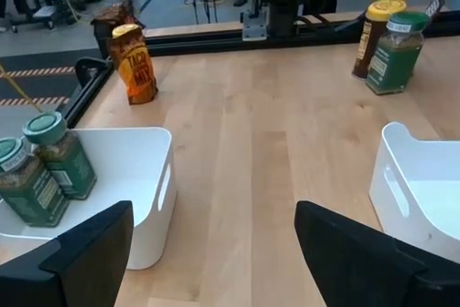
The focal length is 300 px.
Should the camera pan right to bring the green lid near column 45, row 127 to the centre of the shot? No
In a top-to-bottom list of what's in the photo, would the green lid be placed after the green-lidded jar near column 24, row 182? No
